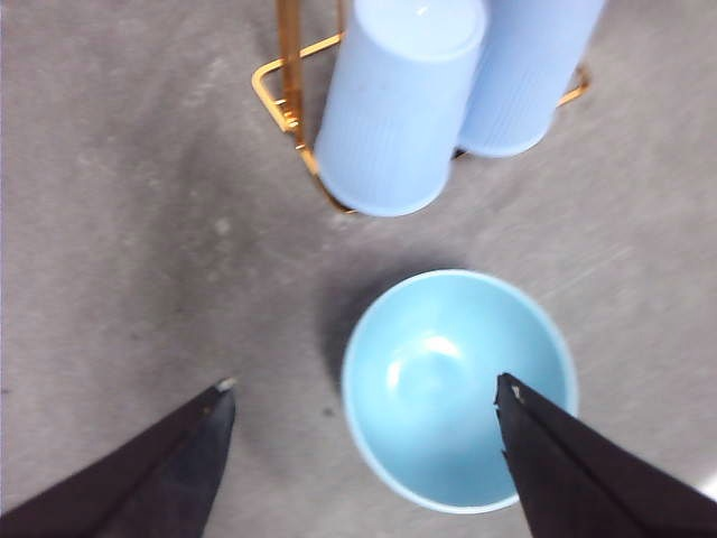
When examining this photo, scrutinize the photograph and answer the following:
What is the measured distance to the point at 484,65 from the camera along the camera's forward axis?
0.903ft

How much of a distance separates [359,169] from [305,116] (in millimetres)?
118

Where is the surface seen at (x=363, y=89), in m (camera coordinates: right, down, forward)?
(-0.002, -0.083, 0.234)

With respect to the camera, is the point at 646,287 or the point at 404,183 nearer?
the point at 404,183

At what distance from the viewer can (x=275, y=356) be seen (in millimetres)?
316

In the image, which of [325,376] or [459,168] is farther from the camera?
[459,168]

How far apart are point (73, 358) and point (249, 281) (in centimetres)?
11.0

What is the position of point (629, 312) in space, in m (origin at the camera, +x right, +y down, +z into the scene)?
(0.180, 0.029, 0.351)

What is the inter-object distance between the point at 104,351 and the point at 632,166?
1.278ft

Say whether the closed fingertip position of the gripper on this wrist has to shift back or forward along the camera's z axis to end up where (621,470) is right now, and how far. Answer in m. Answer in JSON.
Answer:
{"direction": "back", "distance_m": 0.043}

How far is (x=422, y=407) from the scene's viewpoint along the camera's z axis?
308mm

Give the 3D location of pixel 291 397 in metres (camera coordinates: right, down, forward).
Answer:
(-0.046, 0.078, 0.309)

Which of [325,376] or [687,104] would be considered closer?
[325,376]

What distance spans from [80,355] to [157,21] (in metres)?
0.253

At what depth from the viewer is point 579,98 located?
0.405 meters

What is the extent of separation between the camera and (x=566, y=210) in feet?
1.218

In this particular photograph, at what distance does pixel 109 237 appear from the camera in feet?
1.077

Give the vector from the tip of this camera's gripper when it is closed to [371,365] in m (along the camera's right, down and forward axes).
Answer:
(0.002, 0.027, 0.173)

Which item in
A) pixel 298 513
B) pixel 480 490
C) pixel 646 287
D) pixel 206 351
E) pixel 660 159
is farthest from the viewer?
pixel 660 159

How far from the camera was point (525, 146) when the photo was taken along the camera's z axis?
1.076 ft

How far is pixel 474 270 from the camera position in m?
0.349

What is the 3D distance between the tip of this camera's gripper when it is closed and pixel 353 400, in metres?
0.146

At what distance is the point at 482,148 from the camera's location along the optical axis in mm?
323

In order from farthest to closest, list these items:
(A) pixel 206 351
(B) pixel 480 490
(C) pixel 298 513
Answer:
(A) pixel 206 351, (C) pixel 298 513, (B) pixel 480 490

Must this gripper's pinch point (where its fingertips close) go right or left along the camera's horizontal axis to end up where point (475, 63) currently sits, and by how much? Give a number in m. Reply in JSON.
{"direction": "right", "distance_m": 0.048}

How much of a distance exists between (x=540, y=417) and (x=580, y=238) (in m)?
0.297

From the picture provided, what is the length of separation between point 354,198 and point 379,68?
8.7 cm
